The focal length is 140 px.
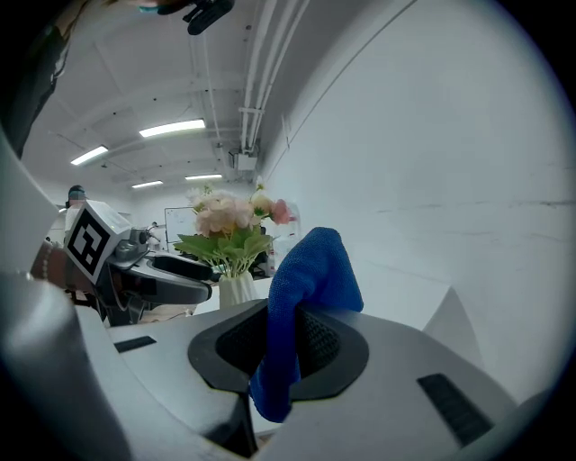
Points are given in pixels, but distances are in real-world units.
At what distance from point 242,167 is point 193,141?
172.4cm

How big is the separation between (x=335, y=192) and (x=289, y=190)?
43.16 inches

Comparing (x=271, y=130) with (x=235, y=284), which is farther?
(x=271, y=130)

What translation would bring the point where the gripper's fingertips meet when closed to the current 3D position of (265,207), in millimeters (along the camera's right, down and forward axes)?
(-24, -90, 102)

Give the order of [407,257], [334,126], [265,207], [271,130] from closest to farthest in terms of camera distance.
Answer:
[265,207]
[407,257]
[334,126]
[271,130]

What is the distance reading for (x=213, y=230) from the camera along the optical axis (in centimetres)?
16.0

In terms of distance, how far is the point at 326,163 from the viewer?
1.119m

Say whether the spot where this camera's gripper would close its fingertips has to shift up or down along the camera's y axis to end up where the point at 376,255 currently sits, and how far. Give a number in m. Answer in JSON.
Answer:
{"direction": "down", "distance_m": 0.094}

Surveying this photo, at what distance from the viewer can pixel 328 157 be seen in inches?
42.40

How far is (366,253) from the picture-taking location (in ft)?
2.641

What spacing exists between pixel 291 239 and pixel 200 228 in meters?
1.641

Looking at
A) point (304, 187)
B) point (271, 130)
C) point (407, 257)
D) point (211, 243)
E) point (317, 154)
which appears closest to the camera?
point (211, 243)

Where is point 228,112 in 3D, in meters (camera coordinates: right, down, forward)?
(-1.370, -2.807, 2.490)

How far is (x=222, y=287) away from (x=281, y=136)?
2.647m

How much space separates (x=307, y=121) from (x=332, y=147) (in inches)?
24.97

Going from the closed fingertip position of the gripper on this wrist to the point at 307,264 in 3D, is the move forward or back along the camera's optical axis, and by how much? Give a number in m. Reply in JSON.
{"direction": "back", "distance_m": 0.021}

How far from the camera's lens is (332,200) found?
3.621 feet

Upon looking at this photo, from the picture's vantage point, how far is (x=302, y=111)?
1.336 meters

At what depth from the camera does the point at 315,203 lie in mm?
1376

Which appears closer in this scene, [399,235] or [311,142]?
[399,235]

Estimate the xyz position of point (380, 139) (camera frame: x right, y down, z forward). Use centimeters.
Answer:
(53.2, -51.9, 59.0)

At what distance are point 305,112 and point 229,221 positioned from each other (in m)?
1.805

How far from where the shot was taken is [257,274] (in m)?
2.667

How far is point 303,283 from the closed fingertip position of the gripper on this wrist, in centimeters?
3.7

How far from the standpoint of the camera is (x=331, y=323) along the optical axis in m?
0.063

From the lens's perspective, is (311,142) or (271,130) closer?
(311,142)

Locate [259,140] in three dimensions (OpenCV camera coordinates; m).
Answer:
(-0.824, -2.839, 3.796)
